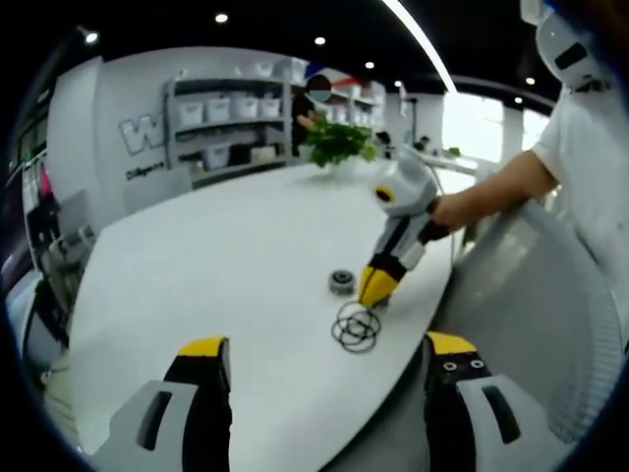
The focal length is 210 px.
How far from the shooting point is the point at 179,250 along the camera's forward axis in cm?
43.0

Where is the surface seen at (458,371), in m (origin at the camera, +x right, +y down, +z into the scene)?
(0.057, 0.054, 0.061)

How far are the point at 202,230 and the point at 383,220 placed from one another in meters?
0.507

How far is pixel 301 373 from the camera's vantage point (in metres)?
0.195

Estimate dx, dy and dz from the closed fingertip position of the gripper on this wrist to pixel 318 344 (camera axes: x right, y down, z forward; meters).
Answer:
(-0.006, 0.065, 0.115)

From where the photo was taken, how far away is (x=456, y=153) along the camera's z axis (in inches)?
129.60

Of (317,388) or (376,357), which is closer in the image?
(317,388)

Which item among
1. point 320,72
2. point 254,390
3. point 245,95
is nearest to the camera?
point 254,390

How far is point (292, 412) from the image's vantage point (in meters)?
0.153

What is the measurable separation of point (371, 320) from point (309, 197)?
1.884ft

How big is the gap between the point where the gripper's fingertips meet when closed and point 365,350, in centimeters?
13.4

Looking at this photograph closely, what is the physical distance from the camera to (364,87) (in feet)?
11.381

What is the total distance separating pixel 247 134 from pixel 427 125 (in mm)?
4268

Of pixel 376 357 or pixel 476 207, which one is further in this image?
pixel 476 207

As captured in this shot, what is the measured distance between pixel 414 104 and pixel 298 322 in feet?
7.969

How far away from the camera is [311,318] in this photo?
269 mm

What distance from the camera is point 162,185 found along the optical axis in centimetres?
93.8

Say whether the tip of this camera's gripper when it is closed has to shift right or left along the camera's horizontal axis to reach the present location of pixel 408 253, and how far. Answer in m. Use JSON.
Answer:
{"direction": "right", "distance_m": 0.094}

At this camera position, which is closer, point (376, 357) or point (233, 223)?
point (376, 357)

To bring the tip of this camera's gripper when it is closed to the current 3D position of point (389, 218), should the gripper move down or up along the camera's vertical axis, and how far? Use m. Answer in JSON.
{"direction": "up", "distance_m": 0.092}

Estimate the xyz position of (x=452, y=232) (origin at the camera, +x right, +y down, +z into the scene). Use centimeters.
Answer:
(19.0, -1.4, 26.0)

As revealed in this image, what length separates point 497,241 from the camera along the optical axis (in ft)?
0.844

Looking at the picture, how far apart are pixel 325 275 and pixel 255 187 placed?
74.8cm

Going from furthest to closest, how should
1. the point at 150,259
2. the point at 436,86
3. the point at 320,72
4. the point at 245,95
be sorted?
the point at 436,86
the point at 320,72
the point at 245,95
the point at 150,259

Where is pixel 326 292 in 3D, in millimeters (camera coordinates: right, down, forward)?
(9, 77, 312)

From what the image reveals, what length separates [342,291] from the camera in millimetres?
306

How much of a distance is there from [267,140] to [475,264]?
309.1 cm
